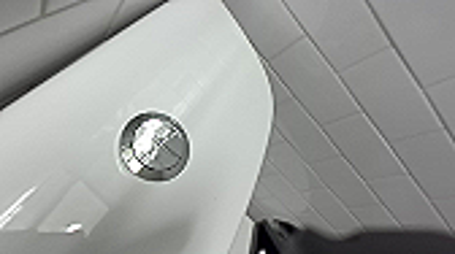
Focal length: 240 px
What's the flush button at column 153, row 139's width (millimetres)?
Looks like 58 mm.
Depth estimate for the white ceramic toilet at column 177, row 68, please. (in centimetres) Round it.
Close to 25 cm.
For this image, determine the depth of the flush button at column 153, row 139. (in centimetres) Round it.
Depth: 21 cm.
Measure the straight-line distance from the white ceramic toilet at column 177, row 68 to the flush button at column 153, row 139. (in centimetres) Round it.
8 cm
